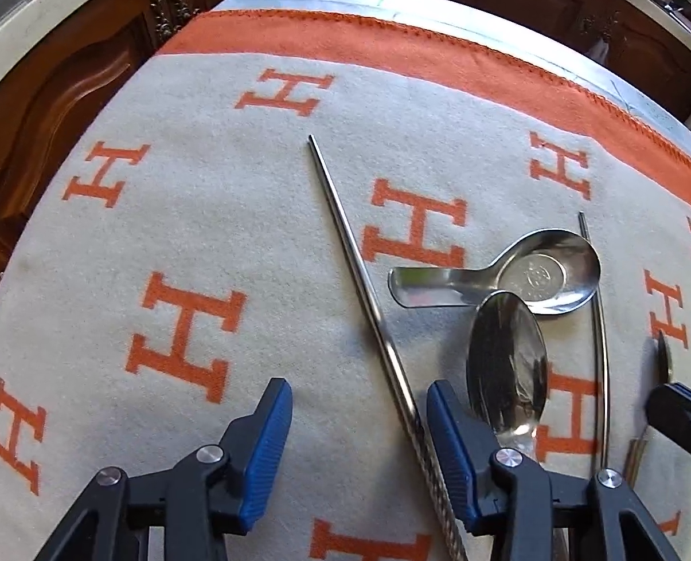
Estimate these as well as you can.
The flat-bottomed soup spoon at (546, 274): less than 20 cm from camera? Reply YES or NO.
YES

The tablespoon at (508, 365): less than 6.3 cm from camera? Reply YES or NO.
NO

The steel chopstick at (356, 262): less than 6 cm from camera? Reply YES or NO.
NO

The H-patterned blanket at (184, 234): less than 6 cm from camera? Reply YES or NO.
NO

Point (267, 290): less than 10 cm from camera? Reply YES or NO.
NO

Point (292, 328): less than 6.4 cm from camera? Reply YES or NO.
NO

